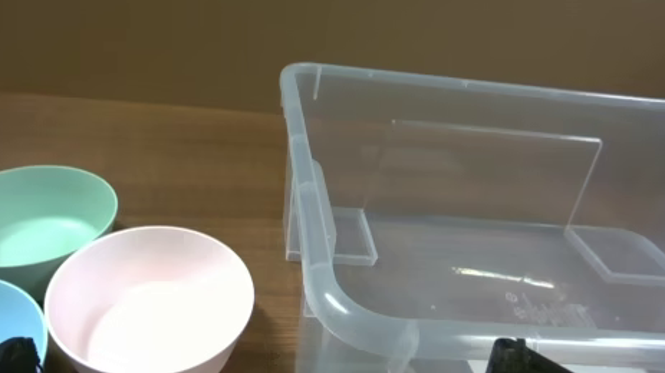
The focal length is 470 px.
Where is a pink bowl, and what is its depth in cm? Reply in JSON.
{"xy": [151, 294], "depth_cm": 32.2}
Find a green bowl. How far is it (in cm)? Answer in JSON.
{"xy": [20, 218], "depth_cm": 37.2}
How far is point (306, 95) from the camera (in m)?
0.37
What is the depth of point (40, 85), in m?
0.59
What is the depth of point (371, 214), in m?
0.43
